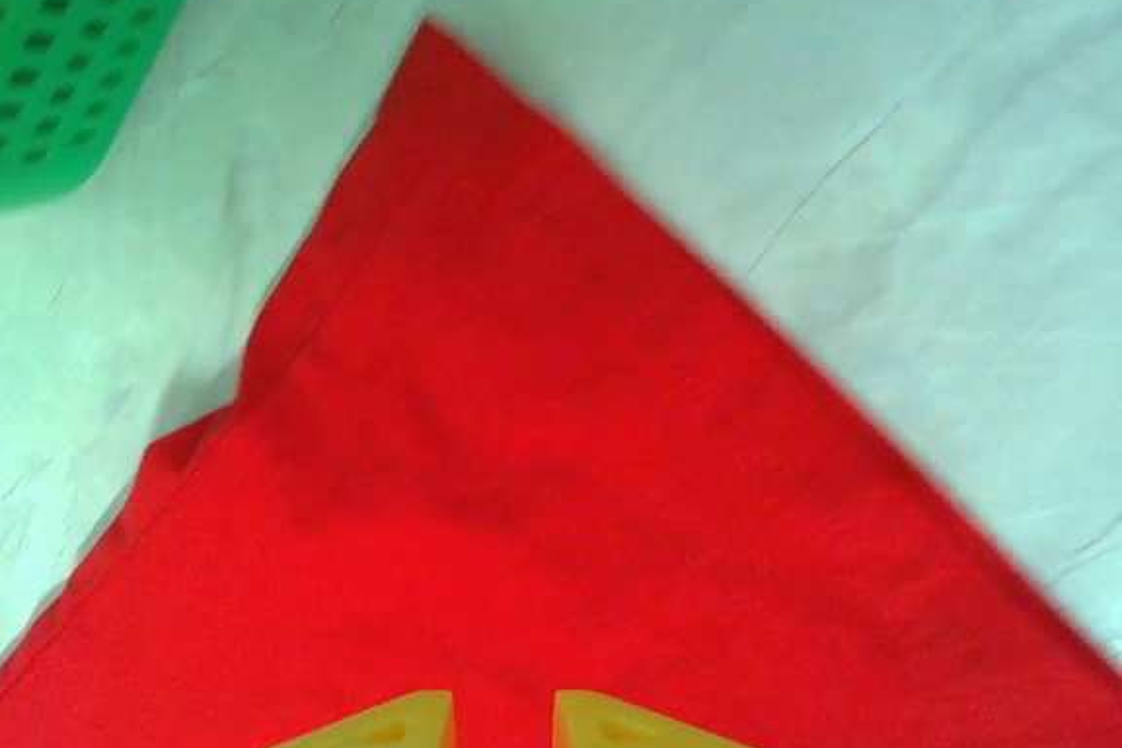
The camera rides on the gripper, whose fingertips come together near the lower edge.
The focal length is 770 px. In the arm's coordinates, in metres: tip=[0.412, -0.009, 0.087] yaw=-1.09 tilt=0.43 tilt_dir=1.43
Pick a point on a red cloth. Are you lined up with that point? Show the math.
Red cloth: pixel (519, 464)
Where the gripper would land: (622, 537)
Gap right in the picture ≈ -0.023 m
Gap up in the picture ≈ 0.014 m
Picture right, in the arm's axes = (cos(yaw), sin(yaw)) = (cos(-1.09), sin(-1.09)) = (0.462, -0.887)
Picture up, in the arm's axes = (-sin(yaw), cos(yaw)) = (0.887, 0.462)
Move = gap right × picture right + gap up × picture up = -0.023 × (0.462, -0.887) + 0.014 × (0.887, 0.462) = (0.002, 0.027) m
Target = tip + move = (0.412, -0.009) + (0.002, 0.027) = (0.414, 0.018) m
Distance to move = √(0.002² + 0.027²) = 0.027 m
Lined up (within 0.02 m)? 0.027 ≥ 0.02, so no
